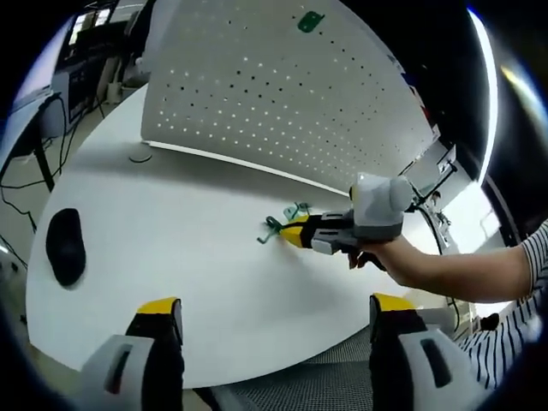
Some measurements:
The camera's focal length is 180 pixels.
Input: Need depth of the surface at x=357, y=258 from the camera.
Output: 9.8 inches.
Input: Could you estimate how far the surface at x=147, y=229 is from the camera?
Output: 7.8 inches.
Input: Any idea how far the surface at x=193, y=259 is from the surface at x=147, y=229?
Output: 3.0 inches.
